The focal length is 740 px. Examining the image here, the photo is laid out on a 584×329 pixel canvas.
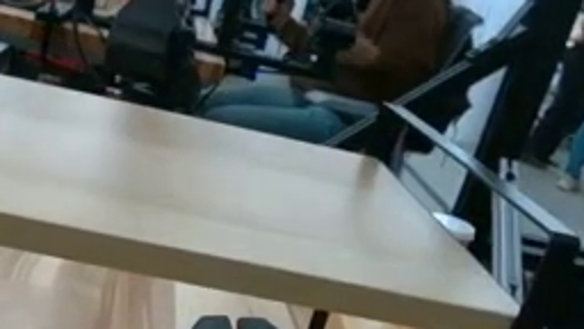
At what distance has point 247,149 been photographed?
1.253 feet

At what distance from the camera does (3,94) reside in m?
0.350

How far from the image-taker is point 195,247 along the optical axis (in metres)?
0.249

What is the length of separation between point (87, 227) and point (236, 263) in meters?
0.052

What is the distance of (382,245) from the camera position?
0.971 ft

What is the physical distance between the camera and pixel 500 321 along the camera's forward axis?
27.3cm

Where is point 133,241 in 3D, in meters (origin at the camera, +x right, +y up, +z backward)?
(-0.053, -0.026, -0.243)

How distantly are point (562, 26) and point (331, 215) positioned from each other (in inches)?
21.56

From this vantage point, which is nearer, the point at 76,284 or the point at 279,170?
the point at 279,170

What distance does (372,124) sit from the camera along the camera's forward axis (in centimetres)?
78.3

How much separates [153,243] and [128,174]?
55 millimetres

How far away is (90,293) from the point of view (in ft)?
1.580

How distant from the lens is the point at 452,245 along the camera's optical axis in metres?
0.330

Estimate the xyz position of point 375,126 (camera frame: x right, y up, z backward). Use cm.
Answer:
(8.2, 3.7, -78.2)

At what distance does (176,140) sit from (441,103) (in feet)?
1.565

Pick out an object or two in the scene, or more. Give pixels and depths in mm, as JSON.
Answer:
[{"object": "table", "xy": [128, 151], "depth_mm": 317}]
